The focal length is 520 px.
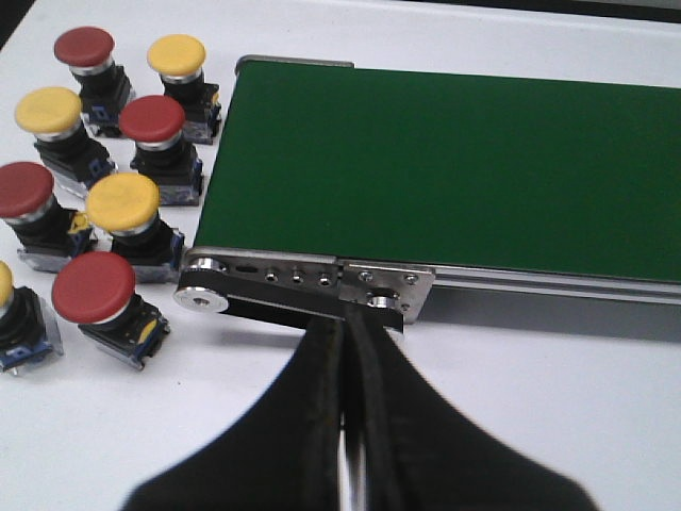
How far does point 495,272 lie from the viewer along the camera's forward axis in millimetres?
274

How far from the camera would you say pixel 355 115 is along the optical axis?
0.33m

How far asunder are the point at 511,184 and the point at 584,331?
0.11 m

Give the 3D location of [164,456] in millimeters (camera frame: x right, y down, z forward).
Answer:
(-96, 121, 284)

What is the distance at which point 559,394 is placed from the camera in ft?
1.02

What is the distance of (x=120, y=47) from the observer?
1.517 ft

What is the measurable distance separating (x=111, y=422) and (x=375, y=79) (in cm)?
26.2

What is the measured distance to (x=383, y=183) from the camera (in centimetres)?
30.0

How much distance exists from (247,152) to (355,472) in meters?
0.23

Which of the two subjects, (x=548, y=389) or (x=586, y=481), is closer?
(x=586, y=481)

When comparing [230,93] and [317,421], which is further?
[230,93]

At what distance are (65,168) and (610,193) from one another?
1.107ft

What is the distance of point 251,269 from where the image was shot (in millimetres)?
277

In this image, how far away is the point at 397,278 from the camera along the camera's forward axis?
10.98 inches

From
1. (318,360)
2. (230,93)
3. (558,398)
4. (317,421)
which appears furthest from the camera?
(230,93)

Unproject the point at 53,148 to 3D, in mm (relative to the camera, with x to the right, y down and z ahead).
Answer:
(-180, -52, 329)

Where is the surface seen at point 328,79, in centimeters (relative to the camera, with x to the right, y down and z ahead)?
(-0.9, -10.1, 34.7)

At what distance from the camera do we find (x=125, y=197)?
283 mm

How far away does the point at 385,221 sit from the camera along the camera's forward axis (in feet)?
0.94

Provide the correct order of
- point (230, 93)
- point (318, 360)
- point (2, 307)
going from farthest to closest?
point (230, 93) → point (2, 307) → point (318, 360)

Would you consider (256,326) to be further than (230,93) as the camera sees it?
No

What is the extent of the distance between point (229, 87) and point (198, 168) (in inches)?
4.24

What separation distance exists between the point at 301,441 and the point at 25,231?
0.29 m
